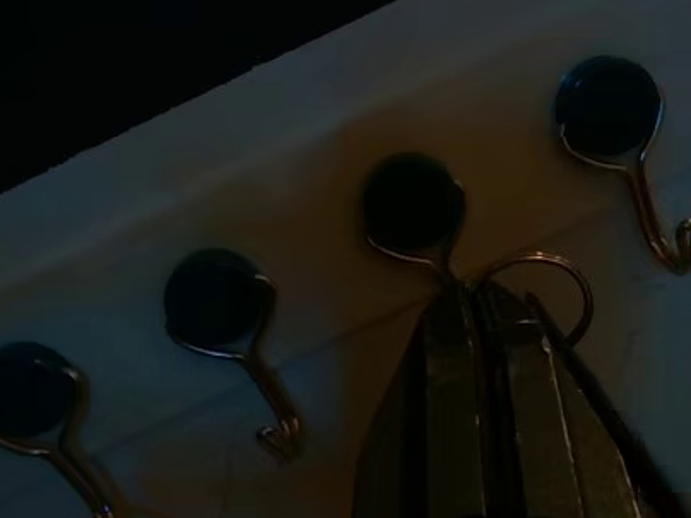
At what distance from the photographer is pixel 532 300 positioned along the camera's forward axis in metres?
0.115

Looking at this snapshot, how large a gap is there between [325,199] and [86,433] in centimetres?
6.4

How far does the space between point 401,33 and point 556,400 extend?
69mm

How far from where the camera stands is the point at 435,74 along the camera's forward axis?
0.117m

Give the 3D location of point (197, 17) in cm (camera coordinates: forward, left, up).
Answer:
(12.4, 2.6, 4.3)

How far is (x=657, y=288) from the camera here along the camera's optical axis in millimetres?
113

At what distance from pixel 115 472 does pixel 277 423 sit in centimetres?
3.3

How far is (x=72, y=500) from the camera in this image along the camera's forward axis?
0.464 feet

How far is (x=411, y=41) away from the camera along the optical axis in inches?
4.60

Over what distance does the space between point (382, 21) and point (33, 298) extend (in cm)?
8.0

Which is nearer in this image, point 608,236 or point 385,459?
point 385,459

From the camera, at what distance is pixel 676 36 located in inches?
4.37

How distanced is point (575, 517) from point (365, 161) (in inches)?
2.78

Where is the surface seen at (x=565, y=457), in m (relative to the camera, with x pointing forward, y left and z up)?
(0.072, -0.023, -0.021)

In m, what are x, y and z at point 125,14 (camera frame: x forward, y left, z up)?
(0.126, 0.039, 0.044)

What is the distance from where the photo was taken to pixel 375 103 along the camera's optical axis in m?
0.118

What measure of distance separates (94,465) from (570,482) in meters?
0.100

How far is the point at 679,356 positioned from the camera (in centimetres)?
11.7

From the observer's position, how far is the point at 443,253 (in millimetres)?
122

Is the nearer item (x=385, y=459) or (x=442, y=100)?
(x=385, y=459)
